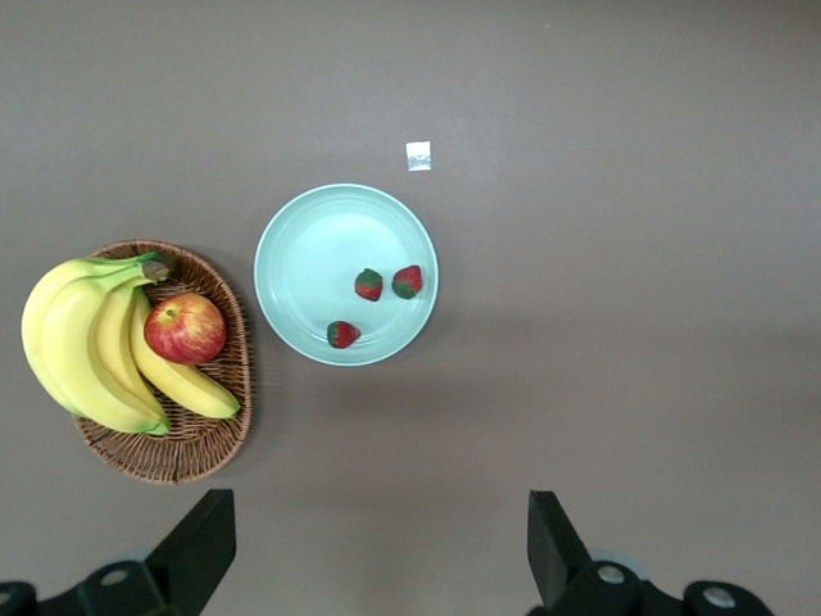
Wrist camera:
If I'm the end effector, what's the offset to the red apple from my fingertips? Left by 22.0 cm, up by 2.0 cm, forward by 33.2 cm
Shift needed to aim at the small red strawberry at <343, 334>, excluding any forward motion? Left by 6.7 cm, up by 0.7 cm
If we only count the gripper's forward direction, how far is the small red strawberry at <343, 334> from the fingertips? Roughly 37.5 cm
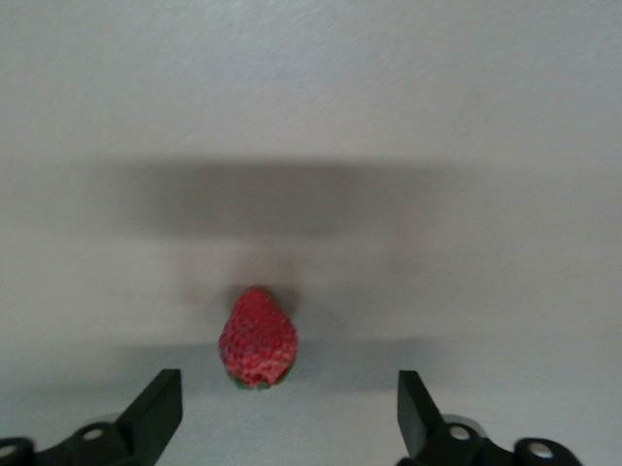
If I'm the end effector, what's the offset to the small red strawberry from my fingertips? Left by 0.9 cm, up by 2.7 cm, back by 2.9 cm
